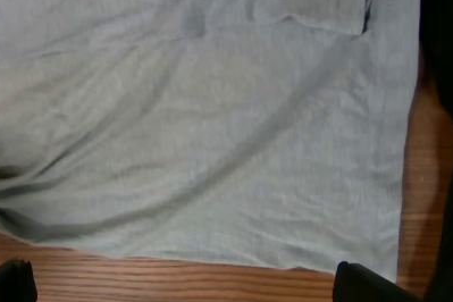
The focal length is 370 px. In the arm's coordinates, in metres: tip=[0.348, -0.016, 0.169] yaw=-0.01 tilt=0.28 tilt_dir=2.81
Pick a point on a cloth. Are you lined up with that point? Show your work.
Cloth: at (135, 95)
Going straight down, the gripper lands at: (254, 111)
Error right in the picture ≈ -0.090 m
Error up in the picture ≈ 0.005 m
Picture right, in the arm's axes = (cos(yaw), sin(yaw)) = (cos(-0.01), sin(-0.01)) = (1.000, -0.010)
Picture up, in the arm's axes = (-sin(yaw), cos(yaw)) = (0.010, 1.000)
Move = error right × picture right + error up × picture up = -0.090 × (1.000, -0.010) + 0.005 × (0.010, 1.000) = (-0.090, 0.006) m
Target = tip + move = (0.348, -0.016) + (-0.090, 0.006) = (0.258, -0.010) m
Distance to move = √((-0.090)² + 0.006²) = 0.090 m
Lined up (within 0.02 m)? 0.090 ≥ 0.02, so no
